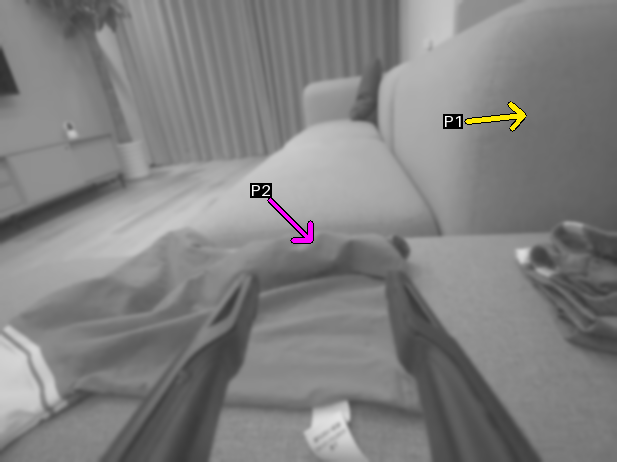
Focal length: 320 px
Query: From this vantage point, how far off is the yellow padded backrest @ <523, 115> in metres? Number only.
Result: 0.47
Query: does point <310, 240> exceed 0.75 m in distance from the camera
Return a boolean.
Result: False
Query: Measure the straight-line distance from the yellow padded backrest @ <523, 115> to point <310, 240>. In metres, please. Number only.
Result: 0.39
